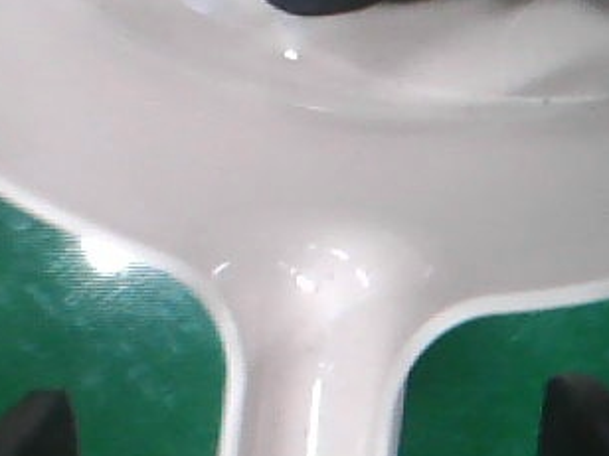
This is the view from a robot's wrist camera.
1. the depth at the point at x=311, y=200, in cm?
17.5 centimeters.
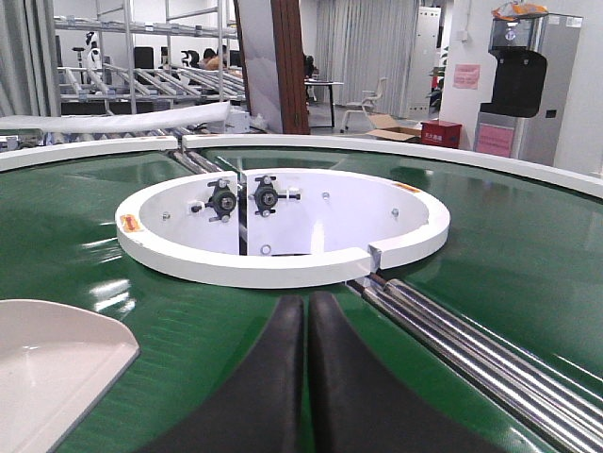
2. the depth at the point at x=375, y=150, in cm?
169.3 centimeters.
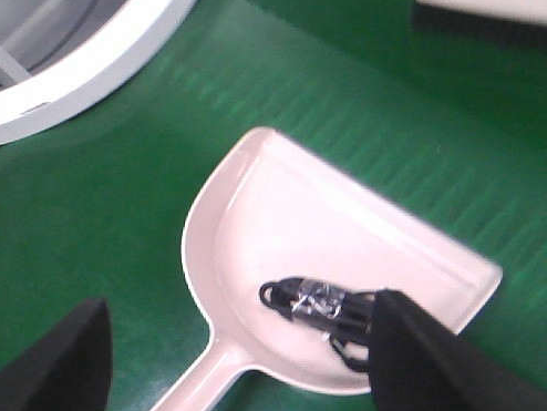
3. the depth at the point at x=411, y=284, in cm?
43.2 centimeters.
